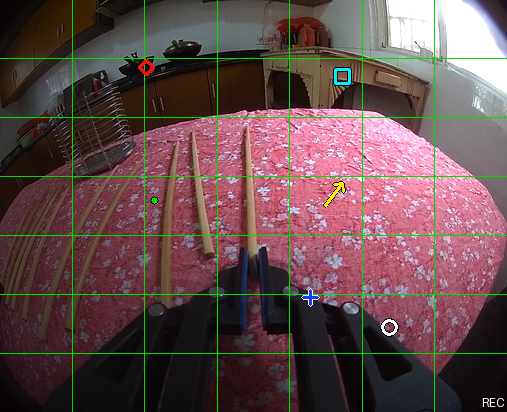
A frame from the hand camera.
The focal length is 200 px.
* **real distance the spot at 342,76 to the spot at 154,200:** 30.2 inches.
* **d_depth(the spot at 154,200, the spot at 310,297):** 4.6 inches.
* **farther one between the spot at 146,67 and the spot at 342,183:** The spot at 146,67.
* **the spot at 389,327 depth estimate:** 3.3 inches.
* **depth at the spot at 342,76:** 22.2 inches.
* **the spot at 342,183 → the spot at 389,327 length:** 5.8 inches.
